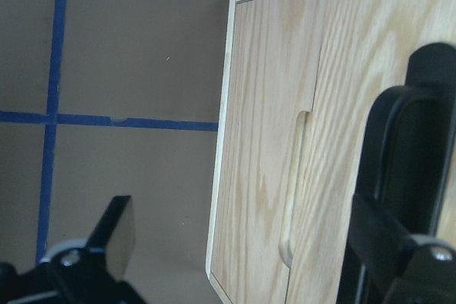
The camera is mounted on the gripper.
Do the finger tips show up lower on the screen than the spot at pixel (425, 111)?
Yes.
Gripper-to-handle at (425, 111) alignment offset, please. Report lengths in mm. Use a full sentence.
Aligning the claw with the handle at (425, 111) in the gripper frame takes 81 millimetres right and 41 millimetres up.
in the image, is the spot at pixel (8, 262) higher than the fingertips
No.
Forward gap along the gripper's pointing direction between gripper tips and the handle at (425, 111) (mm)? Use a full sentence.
Measured along the approach axis, the fingertips are short of the handle at (425, 111) by 9 millimetres.
